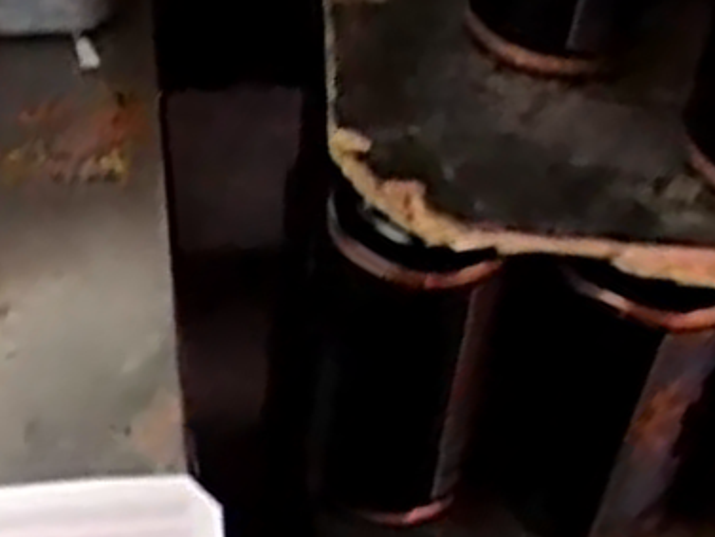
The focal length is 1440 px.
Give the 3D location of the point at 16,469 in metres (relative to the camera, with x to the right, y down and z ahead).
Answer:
(-0.139, 0.082, 0.575)

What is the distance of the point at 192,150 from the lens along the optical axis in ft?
4.732

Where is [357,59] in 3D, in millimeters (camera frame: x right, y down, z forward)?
(-1, -86, 605)

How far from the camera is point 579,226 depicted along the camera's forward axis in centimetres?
54.0

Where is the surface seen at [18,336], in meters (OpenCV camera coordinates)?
(-0.151, 0.030, 0.630)

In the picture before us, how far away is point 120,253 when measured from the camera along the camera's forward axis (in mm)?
677

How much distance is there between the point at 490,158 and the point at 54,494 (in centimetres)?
21.3

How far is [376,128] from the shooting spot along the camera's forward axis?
57.3 cm

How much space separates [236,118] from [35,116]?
719 millimetres

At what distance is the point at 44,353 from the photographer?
0.620 meters

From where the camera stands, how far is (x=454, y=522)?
26.83 inches

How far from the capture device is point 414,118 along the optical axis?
582mm

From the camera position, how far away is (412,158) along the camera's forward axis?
0.561 meters

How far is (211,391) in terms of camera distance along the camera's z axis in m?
1.269
